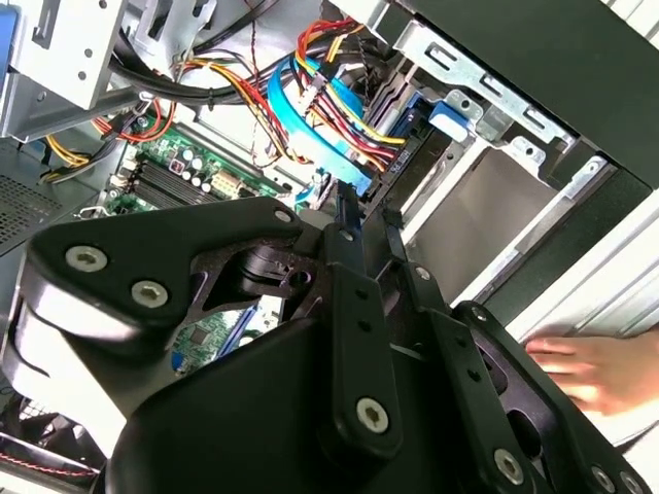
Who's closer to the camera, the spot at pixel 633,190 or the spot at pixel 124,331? It looks like the spot at pixel 124,331 is nearer.
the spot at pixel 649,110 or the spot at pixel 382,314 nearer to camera the spot at pixel 382,314
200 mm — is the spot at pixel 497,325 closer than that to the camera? Yes
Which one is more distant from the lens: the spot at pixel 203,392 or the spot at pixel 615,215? Farther: the spot at pixel 615,215
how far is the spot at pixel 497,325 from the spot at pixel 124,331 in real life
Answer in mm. About 100 mm.
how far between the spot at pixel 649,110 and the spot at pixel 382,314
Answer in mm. I get 144 mm.
